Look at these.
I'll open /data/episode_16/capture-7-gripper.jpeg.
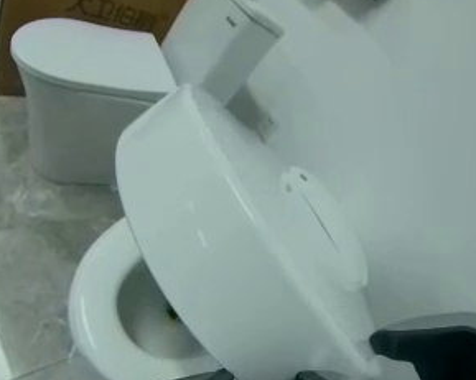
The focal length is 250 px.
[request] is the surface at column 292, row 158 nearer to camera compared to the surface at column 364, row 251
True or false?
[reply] False.
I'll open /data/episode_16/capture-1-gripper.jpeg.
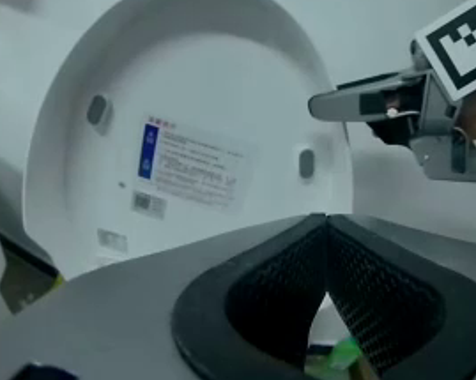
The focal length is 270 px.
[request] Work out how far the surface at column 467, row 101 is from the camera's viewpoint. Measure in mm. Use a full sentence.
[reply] The surface at column 467, row 101 lies at roughly 156 millimetres from the camera.
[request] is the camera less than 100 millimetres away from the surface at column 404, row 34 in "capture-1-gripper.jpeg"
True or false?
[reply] False.
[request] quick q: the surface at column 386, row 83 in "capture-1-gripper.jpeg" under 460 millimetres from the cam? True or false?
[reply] True.
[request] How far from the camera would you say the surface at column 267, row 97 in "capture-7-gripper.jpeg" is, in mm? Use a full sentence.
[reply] The depth at the surface at column 267, row 97 in "capture-7-gripper.jpeg" is 884 millimetres.
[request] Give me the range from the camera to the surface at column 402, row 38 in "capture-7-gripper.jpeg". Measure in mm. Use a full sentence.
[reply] As far as I can tell, the surface at column 402, row 38 in "capture-7-gripper.jpeg" is 569 millimetres from the camera.
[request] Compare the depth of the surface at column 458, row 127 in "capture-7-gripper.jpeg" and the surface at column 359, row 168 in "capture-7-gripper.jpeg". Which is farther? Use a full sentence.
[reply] Of the surface at column 458, row 127 in "capture-7-gripper.jpeg" and the surface at column 359, row 168 in "capture-7-gripper.jpeg", the one farther from the camera is the surface at column 359, row 168 in "capture-7-gripper.jpeg".
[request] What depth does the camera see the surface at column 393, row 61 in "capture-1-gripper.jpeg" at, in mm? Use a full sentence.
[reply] As far as I can tell, the surface at column 393, row 61 in "capture-1-gripper.jpeg" is 345 millimetres from the camera.
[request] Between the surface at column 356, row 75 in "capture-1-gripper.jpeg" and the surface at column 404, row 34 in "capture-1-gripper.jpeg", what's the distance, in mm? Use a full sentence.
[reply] The surface at column 356, row 75 in "capture-1-gripper.jpeg" and the surface at column 404, row 34 in "capture-1-gripper.jpeg" sit about 107 millimetres from each other.
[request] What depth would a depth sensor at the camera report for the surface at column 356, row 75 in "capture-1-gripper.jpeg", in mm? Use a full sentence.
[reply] The depth of the surface at column 356, row 75 in "capture-1-gripper.jpeg" is 375 millimetres.
